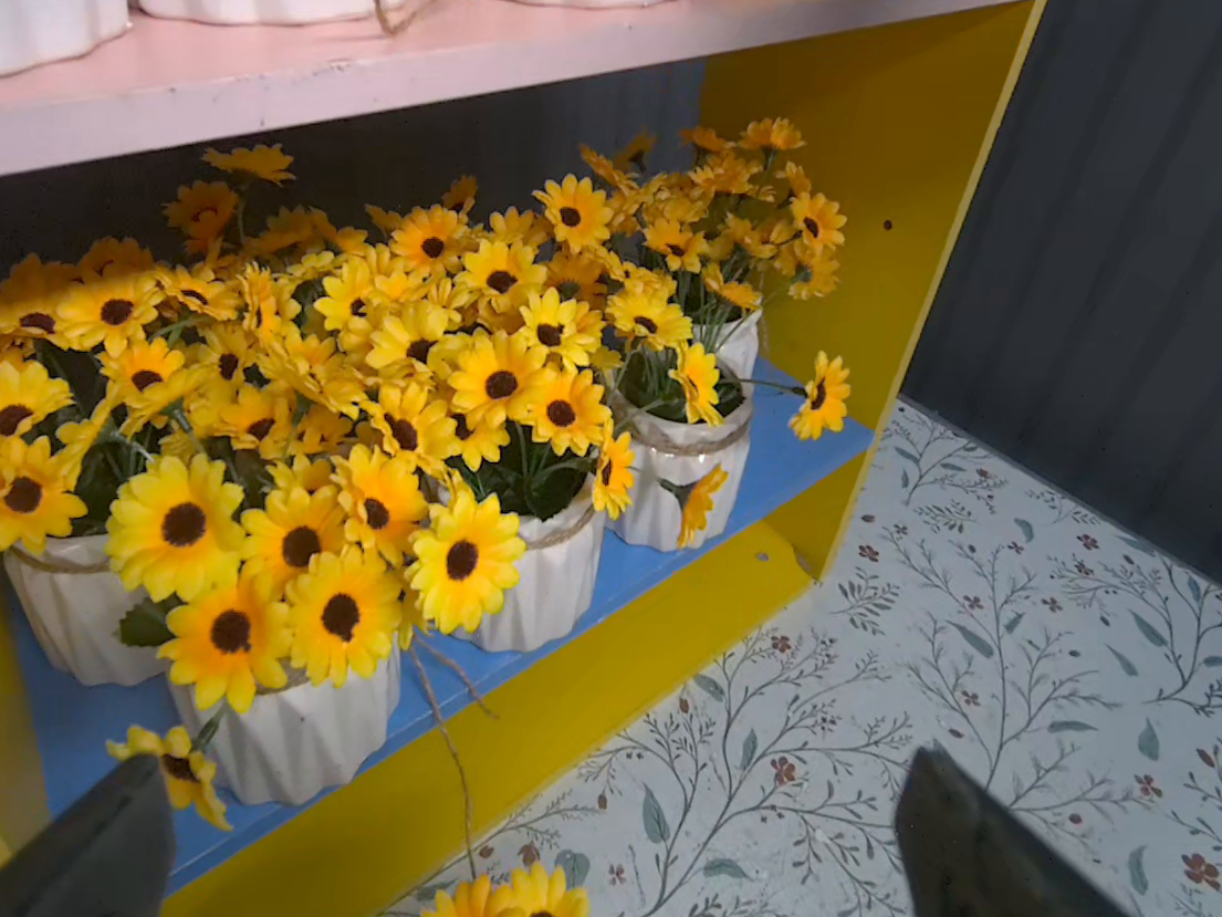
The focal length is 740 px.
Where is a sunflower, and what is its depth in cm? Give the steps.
Pixel: (173, 512)
Edge pixels: (175, 459), (175, 594)
Size in pixels = 594 - 459 = 135 px
Actual size ~ 3.5 cm
Depth = focal length * actual size / size in pixels = 740 * 3.5 / 135 = 19.2 cm
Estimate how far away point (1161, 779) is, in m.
0.47
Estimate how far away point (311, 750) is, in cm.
27.9
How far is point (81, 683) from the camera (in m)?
0.33
